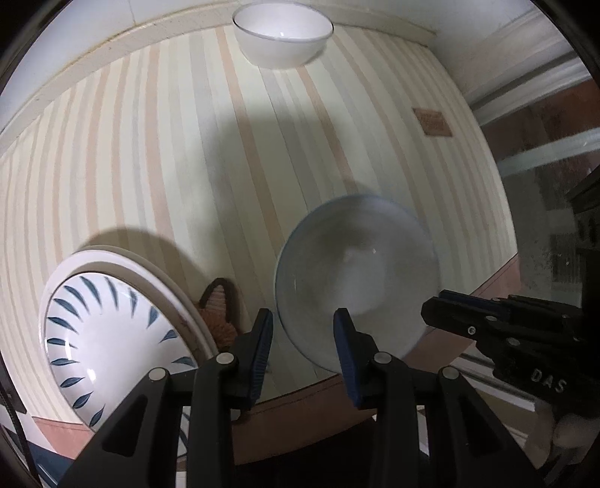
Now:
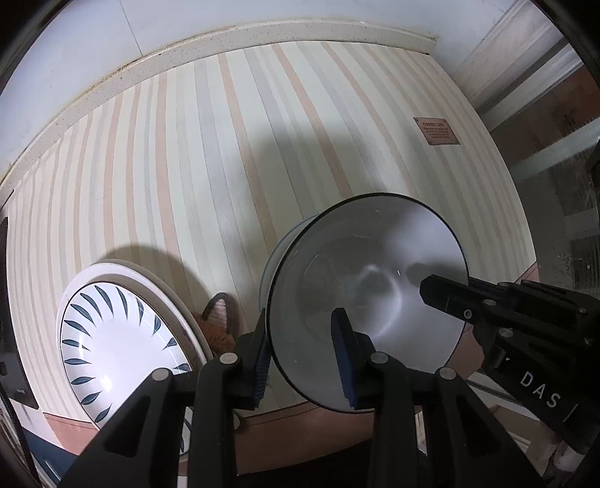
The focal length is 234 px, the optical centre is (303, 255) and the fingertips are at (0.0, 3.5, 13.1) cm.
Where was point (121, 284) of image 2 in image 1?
[109, 273]
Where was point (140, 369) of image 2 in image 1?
[134, 365]
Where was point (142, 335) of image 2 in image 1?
[136, 328]
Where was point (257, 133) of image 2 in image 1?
[257, 109]
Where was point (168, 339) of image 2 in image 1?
[165, 331]
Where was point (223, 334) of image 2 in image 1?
[222, 322]
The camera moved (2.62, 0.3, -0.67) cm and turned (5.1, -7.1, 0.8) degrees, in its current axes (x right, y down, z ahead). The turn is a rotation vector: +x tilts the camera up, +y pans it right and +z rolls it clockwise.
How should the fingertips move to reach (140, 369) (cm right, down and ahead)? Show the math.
In image 1: (134, 365)
Lens distortion: too large to triangulate
Estimated depth ≈ 16.1 cm
Right of the camera ≈ -15.5 cm
Down from the camera ≈ 10.9 cm
From the fingertips = (right, down, depth) - fingertips = (-15.5, 10.9, 16.1) - (0.0, 3.5, 13.1) = (-15.5, 7.4, 3.0) cm
Between the fingers? no
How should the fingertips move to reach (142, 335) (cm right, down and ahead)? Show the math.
In image 1: (136, 328)
Lens distortion: too large to triangulate
Estimated depth ≈ 15.9 cm
Right of the camera ≈ -14.0 cm
Down from the camera ≈ 6.9 cm
From the fingertips = (right, down, depth) - fingertips = (-14.0, 6.9, 15.9) - (0.0, 3.5, 13.1) = (-14.0, 3.4, 2.8) cm
Between the fingers? no
